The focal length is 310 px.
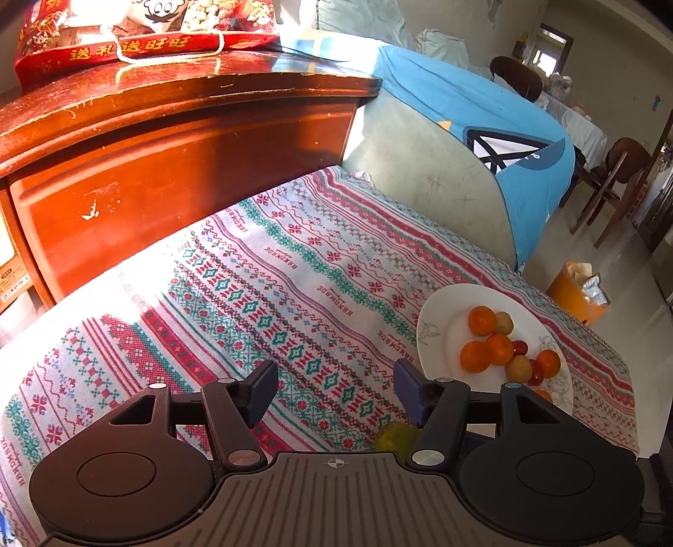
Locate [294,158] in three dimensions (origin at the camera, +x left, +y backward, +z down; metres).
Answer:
(0.054, -0.368, -0.166)

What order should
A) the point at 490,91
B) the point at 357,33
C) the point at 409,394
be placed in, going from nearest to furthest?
the point at 409,394 → the point at 490,91 → the point at 357,33

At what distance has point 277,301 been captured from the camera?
0.874 ft

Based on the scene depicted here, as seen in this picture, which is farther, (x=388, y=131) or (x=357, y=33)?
(x=357, y=33)

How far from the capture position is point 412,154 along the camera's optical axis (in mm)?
412

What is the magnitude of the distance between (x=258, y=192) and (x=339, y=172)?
0.15 meters

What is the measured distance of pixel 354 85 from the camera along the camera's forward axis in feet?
1.09

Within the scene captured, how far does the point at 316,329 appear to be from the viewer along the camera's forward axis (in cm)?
25.9

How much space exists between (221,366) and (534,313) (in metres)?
0.37

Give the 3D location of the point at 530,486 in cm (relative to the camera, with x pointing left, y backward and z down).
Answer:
(-3.8, -4.5, 3.9)

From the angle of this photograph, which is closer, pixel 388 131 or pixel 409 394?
pixel 409 394

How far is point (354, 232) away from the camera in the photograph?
37.0 cm

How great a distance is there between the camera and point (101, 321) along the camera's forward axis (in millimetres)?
201

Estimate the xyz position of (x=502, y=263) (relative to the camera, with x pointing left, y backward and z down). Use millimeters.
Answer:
(-229, -396, -39)

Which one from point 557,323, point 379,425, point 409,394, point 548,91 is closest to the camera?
point 409,394

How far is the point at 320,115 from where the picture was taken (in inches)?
13.79

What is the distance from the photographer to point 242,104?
0.809ft

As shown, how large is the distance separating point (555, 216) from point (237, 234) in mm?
2219

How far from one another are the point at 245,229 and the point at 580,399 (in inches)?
16.96

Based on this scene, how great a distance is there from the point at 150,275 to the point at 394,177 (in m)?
0.36

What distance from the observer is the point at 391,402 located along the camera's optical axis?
23.2 centimetres

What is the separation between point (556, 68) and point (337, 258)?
4363mm

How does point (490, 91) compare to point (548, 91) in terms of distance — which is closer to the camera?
point (490, 91)
